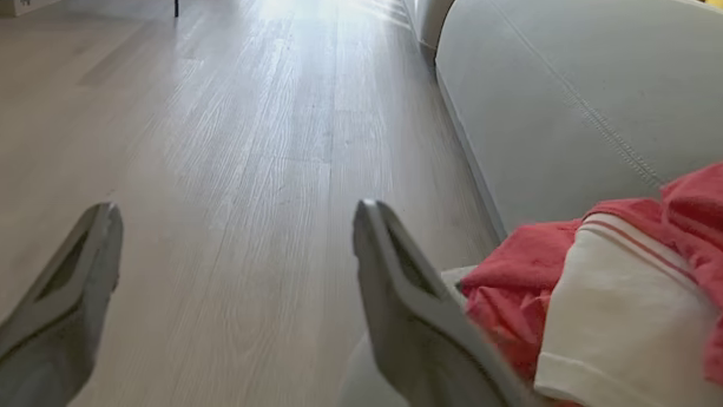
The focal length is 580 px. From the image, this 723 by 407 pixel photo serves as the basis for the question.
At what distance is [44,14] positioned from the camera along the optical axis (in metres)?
2.040

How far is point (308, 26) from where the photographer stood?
2210mm

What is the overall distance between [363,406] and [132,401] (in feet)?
1.371

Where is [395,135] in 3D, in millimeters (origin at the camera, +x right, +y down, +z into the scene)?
(79, -165, 1464)

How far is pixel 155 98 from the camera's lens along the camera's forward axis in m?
1.482

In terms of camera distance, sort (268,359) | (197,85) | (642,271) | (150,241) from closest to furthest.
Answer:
(642,271) → (268,359) → (150,241) → (197,85)

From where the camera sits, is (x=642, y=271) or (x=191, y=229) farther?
(x=191, y=229)

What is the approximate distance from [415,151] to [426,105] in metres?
0.297

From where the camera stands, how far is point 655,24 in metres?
1.081

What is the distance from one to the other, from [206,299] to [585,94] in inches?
23.39

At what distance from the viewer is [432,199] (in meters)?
1.225

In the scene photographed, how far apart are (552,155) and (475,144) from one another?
0.338 metres

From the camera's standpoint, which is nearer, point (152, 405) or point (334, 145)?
point (152, 405)

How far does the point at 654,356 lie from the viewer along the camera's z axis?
284 mm

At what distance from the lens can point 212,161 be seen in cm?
123.8

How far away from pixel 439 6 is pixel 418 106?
1.033ft

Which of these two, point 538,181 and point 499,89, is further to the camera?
point 499,89

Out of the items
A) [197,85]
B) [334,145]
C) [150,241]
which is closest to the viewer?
[150,241]

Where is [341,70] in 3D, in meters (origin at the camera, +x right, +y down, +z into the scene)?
(-0.061, -0.411, 1.829)

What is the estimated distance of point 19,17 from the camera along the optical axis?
6.506 ft

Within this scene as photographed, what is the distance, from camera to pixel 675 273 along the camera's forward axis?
11.72 inches

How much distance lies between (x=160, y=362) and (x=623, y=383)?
62.7 centimetres

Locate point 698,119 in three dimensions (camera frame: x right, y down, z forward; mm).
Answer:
(365, -96, 729)
